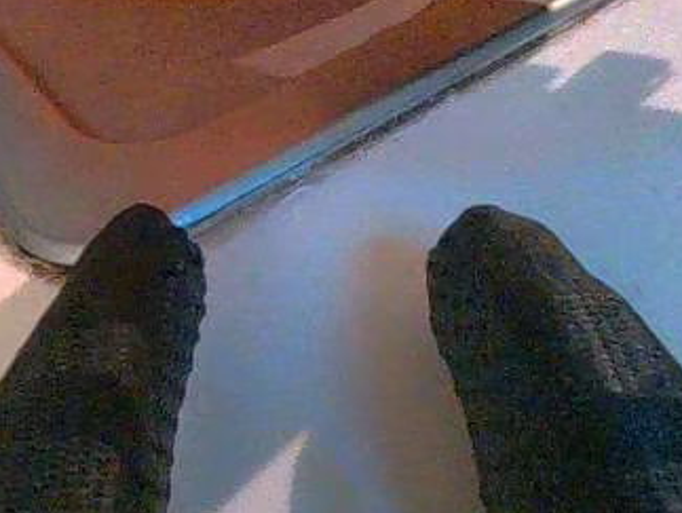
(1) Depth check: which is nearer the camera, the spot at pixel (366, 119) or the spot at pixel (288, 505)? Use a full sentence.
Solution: In the comparison between the spot at pixel (366, 119) and the spot at pixel (288, 505), the closer to the camera is the spot at pixel (288, 505).
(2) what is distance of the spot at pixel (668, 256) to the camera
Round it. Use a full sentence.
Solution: Seen from the camera, the spot at pixel (668, 256) lies at a depth of 13 centimeters.
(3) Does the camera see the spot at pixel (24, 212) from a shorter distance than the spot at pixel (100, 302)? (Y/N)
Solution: N
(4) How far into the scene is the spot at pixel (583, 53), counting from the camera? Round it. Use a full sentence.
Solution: The estimated depth of the spot at pixel (583, 53) from the camera is 16 centimeters.
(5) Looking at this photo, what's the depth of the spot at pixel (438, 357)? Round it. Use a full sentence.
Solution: The range from the camera to the spot at pixel (438, 357) is 12 centimeters.
